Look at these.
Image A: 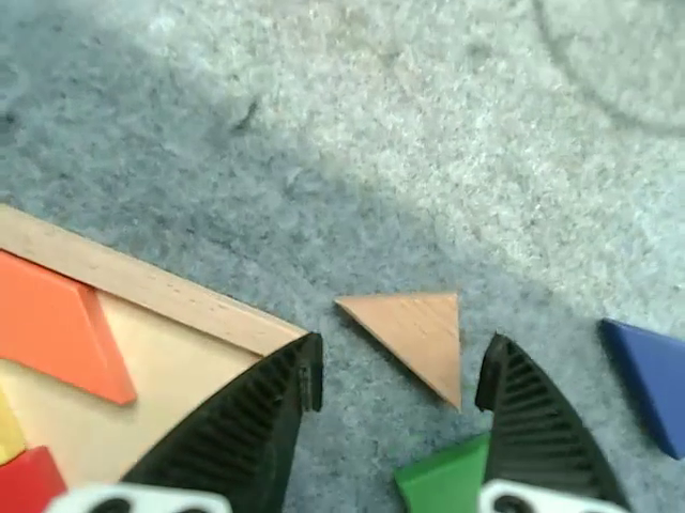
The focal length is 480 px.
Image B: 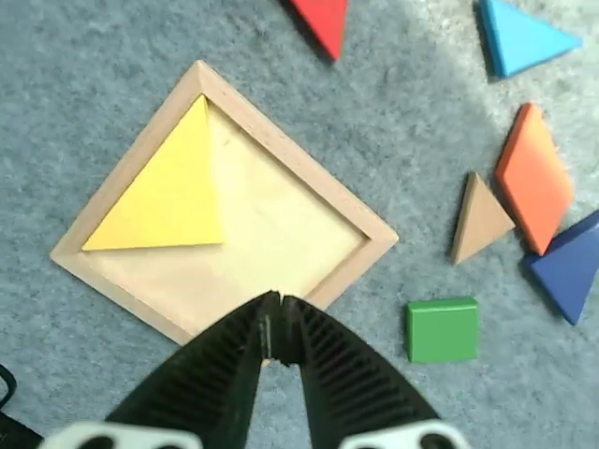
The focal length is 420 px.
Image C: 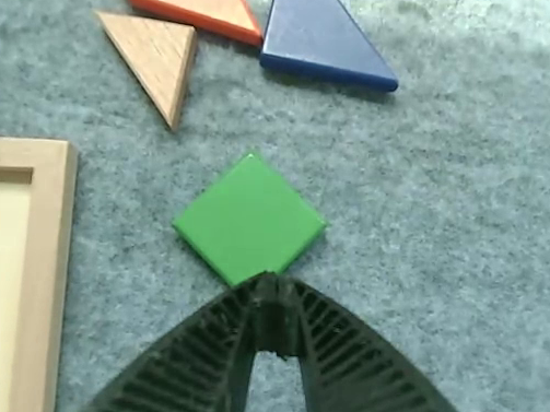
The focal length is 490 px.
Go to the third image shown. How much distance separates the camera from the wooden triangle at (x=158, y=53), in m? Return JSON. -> {"value_m": 0.166}
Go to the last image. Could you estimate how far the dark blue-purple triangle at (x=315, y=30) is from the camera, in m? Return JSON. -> {"value_m": 0.166}
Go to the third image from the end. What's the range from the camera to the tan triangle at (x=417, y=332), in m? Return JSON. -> {"value_m": 0.136}
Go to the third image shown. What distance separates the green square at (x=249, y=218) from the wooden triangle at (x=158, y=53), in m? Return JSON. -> {"value_m": 0.063}
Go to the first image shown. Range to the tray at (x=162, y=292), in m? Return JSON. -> {"value_m": 0.133}
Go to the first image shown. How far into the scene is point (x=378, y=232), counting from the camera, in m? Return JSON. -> {"value_m": 0.143}
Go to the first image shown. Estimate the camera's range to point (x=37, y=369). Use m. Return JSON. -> {"value_m": 0.131}
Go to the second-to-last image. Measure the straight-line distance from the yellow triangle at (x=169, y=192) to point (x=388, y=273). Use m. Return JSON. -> {"value_m": 0.116}
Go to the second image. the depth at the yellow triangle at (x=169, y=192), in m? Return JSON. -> {"value_m": 0.195}
